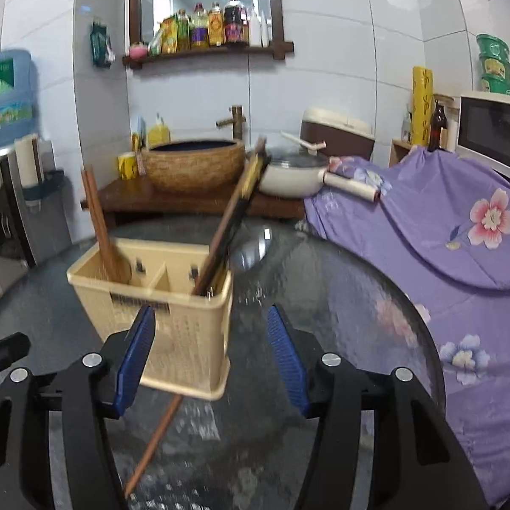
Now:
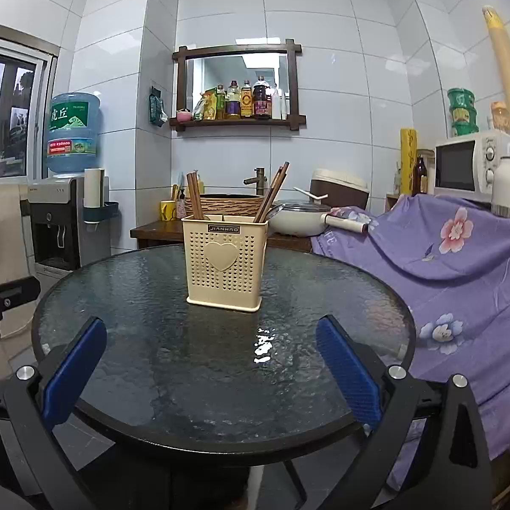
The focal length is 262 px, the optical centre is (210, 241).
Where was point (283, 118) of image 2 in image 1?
[264, 45]
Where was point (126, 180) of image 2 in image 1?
[69, 141]
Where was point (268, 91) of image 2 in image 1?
[244, 16]
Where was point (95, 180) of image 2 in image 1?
[28, 154]
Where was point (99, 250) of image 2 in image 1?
[53, 227]
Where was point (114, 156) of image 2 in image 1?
[53, 115]
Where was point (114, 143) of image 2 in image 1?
[52, 99]
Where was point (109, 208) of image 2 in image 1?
[52, 181]
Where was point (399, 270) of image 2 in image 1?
[419, 258]
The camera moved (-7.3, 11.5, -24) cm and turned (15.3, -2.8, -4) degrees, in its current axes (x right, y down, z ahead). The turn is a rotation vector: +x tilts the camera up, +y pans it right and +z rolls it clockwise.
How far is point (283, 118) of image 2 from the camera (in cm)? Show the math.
Same point in image 1: (264, 45)
Lens distortion: too large to triangulate
Estimated depth ~ 124.7 cm
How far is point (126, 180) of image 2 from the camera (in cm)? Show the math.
Same point in image 1: (69, 141)
Lens distortion: too large to triangulate
Estimated depth ~ 119.8 cm
